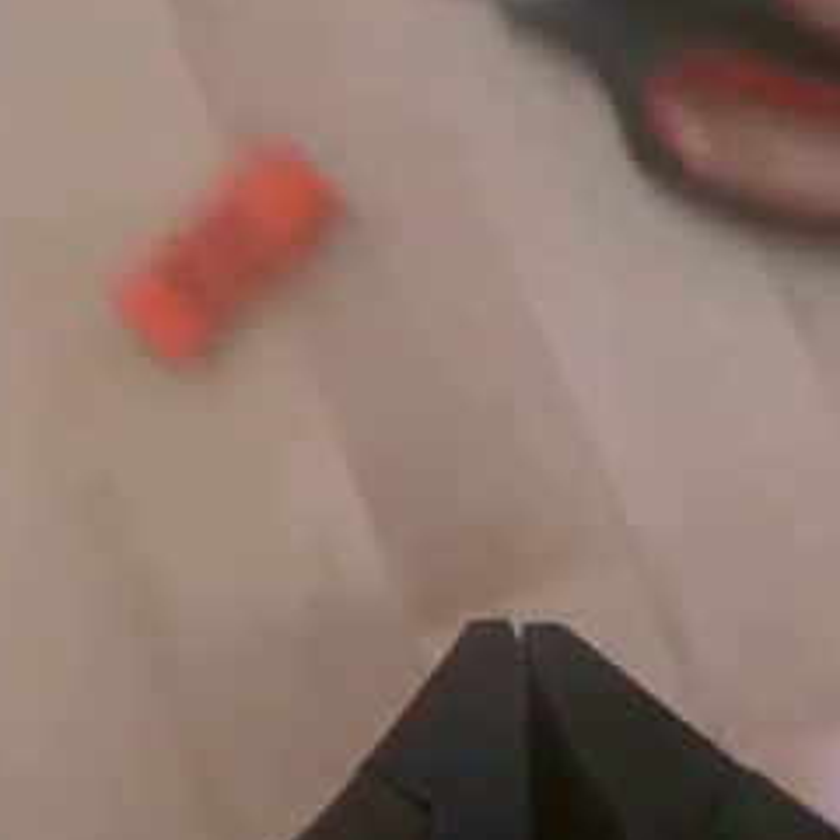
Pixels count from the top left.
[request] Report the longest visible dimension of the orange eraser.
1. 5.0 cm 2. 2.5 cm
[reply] 1
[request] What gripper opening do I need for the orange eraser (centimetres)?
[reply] 2.3 cm
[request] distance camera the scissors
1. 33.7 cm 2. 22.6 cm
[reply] 2
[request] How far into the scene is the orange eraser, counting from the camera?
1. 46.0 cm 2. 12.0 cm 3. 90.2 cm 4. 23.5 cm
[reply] 4
